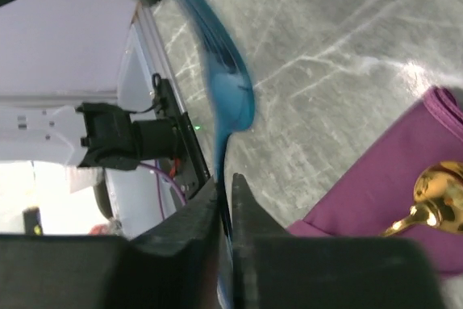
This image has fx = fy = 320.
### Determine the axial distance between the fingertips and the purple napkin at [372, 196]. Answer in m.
Roughly 0.034 m.

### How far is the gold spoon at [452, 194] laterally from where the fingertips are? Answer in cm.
Right: 11.8 cm.

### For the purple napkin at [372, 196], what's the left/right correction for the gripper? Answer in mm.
Right: 100 mm.

